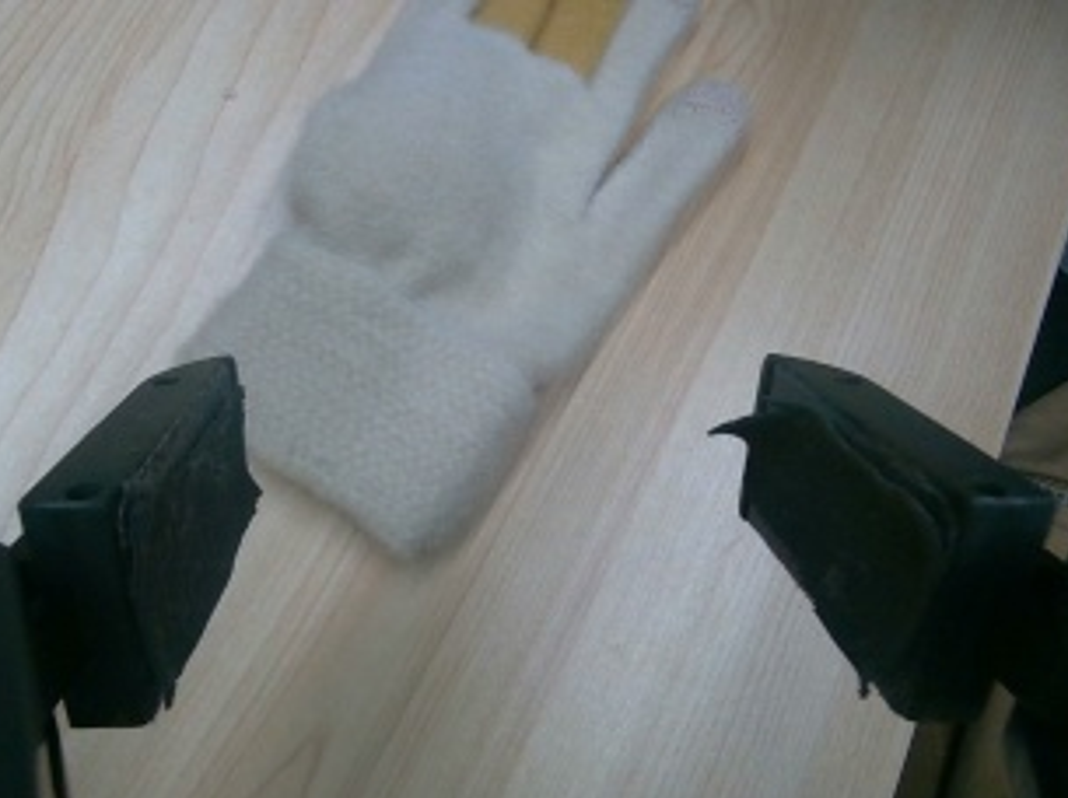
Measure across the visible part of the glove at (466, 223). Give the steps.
True size ≈ 9.1 cm
Edges: (313, 116), (608, 323)
Size in pixels = √((608 - 313)² + (323 - 116)²) = 360 px
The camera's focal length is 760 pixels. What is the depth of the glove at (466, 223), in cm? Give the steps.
Distance from the camera = focal length × true size / size in pixels = 760 × 9.1 / 360 = 19.2 cm
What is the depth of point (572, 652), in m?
0.176
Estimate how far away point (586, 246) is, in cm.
20.5
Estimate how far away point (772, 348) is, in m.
0.204
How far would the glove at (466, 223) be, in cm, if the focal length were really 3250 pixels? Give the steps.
Distance from the camera = focal length × true size / size in pixels = 3250 × 9.1 / 360 = 82.2 cm
